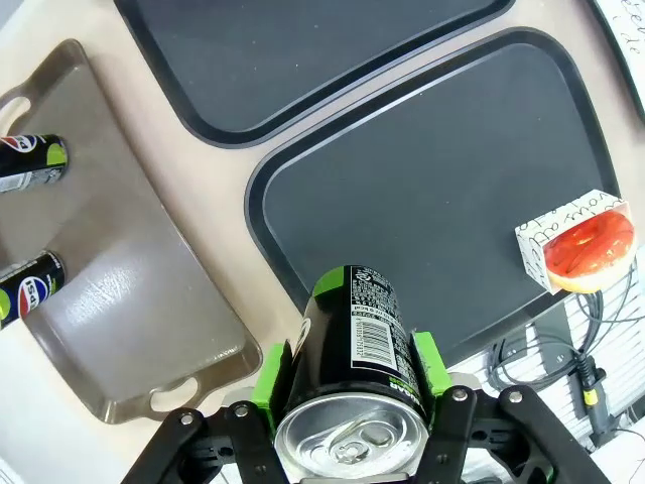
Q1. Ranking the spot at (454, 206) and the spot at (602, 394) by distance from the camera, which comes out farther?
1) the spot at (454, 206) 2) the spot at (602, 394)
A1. 2)

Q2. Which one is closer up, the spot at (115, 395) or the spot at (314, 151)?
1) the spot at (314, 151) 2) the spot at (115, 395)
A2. 1)

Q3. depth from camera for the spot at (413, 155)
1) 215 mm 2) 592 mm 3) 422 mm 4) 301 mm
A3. 4)

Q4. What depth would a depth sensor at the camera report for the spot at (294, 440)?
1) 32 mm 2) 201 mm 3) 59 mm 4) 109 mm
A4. 4)

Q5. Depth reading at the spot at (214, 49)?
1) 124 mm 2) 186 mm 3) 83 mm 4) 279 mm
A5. 4)

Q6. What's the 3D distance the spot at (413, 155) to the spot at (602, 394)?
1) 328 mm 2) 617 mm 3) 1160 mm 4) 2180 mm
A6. 2)

